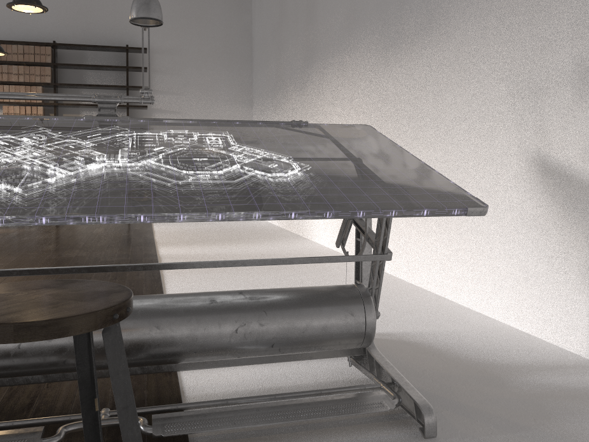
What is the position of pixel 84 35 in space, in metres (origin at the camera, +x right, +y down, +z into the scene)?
(-3.01, -2.65, 7.88)

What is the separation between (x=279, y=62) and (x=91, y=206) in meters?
5.86

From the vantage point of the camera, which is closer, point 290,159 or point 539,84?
point 290,159

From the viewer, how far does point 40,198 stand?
52.7 inches

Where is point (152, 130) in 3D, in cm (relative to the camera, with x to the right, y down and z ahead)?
(-51, -32, 198)

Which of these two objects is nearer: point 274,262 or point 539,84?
point 274,262

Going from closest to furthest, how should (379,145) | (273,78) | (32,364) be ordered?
(32,364) → (379,145) → (273,78)

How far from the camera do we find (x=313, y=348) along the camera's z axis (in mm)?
1702

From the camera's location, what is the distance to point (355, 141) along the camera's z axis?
2078 millimetres

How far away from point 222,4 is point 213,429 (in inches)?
312

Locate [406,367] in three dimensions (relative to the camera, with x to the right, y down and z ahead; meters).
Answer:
(0.41, 0.54, 2.11)

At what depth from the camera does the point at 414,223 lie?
3558mm

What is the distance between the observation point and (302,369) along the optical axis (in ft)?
6.83

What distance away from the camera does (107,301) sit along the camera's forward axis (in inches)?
35.4

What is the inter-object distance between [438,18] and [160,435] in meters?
2.71

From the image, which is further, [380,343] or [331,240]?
[331,240]

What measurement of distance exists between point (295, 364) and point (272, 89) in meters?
5.62

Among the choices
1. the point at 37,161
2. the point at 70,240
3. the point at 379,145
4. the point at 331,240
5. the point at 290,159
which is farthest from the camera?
the point at 70,240

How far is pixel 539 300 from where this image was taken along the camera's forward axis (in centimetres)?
247

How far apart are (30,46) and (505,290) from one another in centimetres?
717

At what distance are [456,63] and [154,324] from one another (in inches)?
88.5

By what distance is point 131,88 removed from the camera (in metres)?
7.95

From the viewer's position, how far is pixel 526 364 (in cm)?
215
